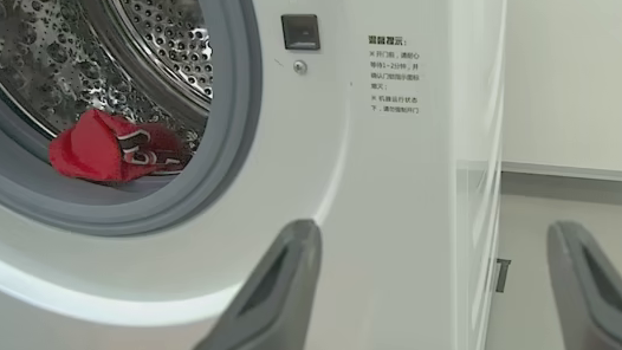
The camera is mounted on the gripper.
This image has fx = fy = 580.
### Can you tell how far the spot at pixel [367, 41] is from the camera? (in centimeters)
Roughly 30.4 cm from the viewpoint.

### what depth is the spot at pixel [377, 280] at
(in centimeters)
The spot at pixel [377, 280] sits about 38.0 cm away.

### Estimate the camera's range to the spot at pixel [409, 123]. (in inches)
Close to 12.5 in.

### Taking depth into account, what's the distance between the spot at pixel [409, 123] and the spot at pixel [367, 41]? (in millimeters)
Roughly 50 mm.

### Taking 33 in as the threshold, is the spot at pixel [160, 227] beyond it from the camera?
no

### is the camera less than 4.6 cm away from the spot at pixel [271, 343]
no

